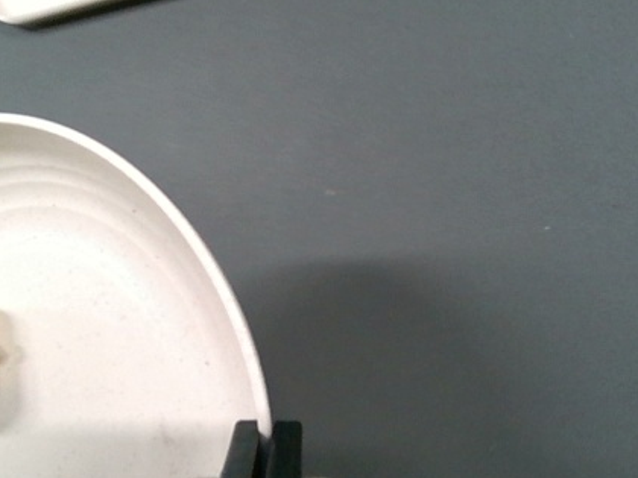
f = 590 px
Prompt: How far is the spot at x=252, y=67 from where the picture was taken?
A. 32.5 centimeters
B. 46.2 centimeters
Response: A

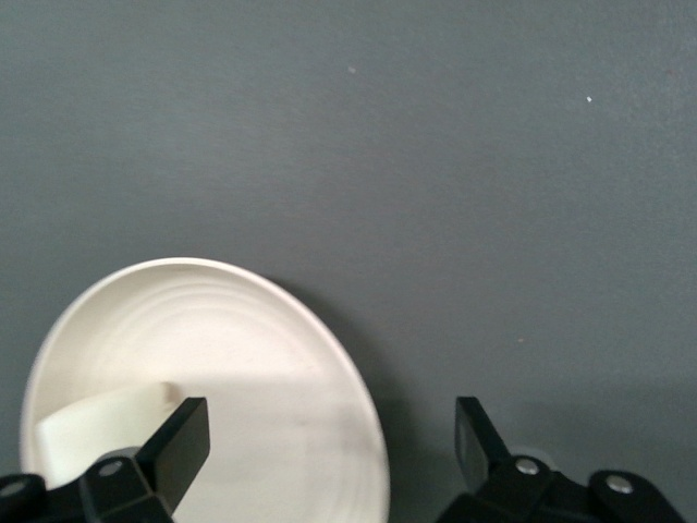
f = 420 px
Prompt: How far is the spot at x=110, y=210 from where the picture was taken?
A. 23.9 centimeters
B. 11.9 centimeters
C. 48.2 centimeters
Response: A

